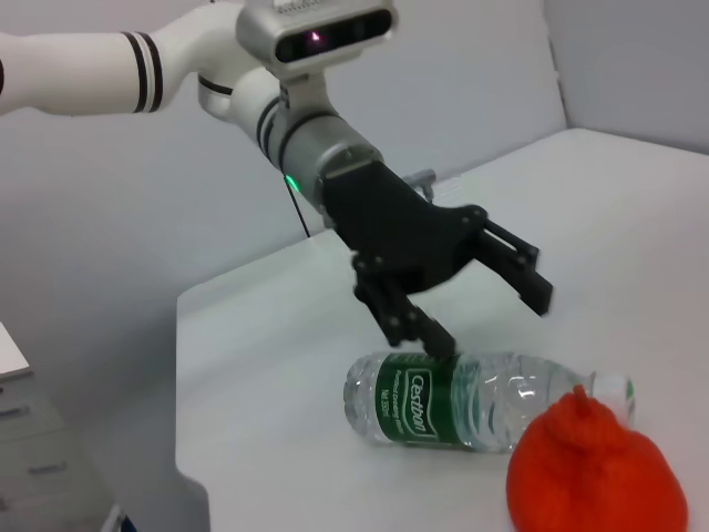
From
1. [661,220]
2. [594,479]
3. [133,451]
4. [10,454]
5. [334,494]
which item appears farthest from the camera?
[10,454]

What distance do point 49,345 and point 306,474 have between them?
1.840ft

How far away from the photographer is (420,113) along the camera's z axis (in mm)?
906

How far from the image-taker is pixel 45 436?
1.489 m

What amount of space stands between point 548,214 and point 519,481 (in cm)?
43.1

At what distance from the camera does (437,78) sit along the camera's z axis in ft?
2.935

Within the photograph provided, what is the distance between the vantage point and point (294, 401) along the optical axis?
1.819 ft

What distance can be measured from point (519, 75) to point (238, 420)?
0.618 meters

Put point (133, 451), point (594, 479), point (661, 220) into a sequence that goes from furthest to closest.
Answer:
point (133, 451)
point (661, 220)
point (594, 479)

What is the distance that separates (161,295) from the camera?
0.898m

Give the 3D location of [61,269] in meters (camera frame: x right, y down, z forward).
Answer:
(-0.379, 0.003, 0.854)

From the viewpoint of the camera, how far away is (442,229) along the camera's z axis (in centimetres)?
39.2

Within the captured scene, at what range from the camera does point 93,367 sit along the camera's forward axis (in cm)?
90.7

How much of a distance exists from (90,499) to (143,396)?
30.91 inches

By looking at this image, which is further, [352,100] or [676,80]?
[352,100]

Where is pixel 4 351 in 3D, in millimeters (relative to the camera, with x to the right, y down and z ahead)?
(-790, 186, 1499)

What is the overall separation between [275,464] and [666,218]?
41.1 centimetres

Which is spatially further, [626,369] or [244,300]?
[244,300]

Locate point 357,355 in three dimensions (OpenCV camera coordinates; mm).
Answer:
(-4, 77, 587)

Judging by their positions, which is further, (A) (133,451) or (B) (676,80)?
(A) (133,451)

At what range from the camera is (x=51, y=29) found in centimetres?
77.4

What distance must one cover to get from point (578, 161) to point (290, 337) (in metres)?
0.425

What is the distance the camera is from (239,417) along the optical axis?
56.1cm
